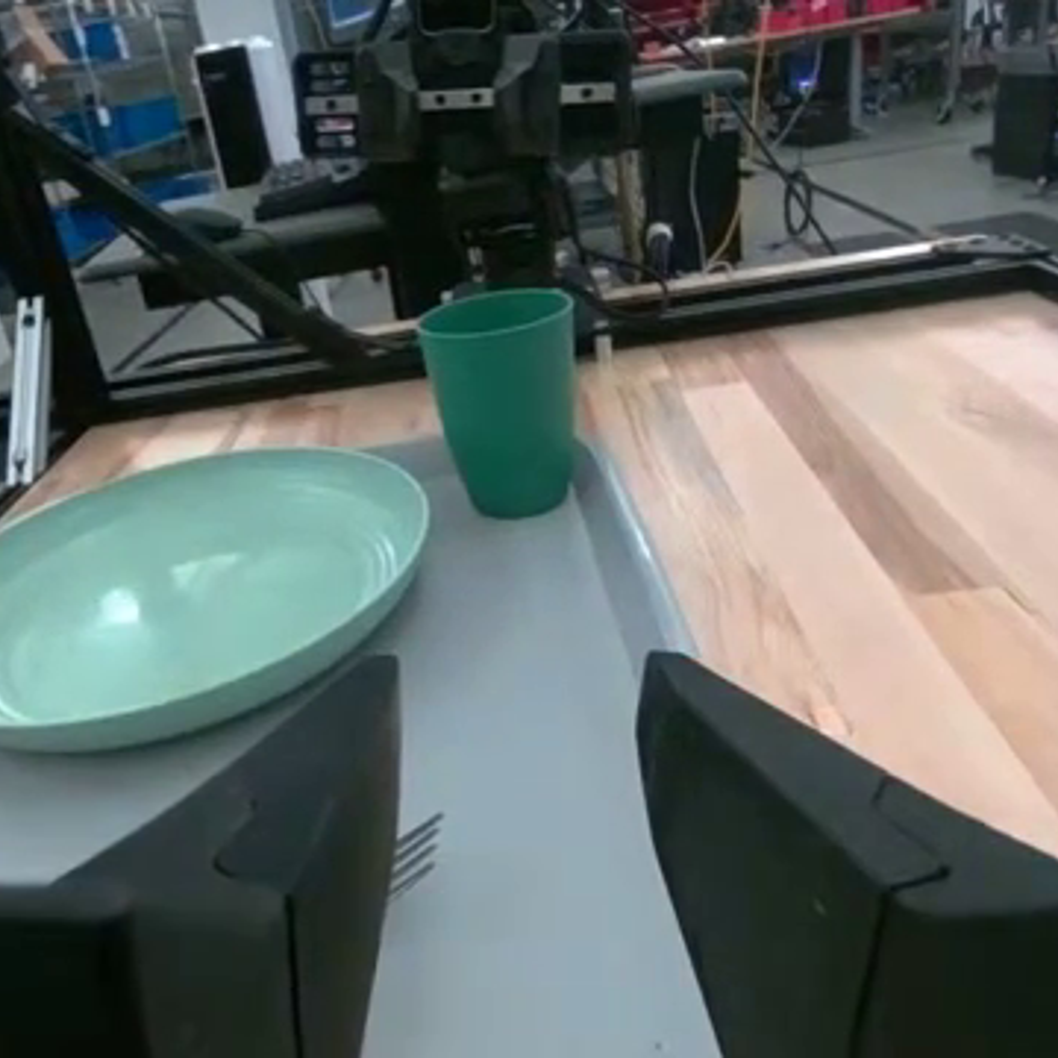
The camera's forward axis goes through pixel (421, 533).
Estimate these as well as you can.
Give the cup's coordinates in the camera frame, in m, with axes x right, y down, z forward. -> (0.037, -0.091, 0.460)
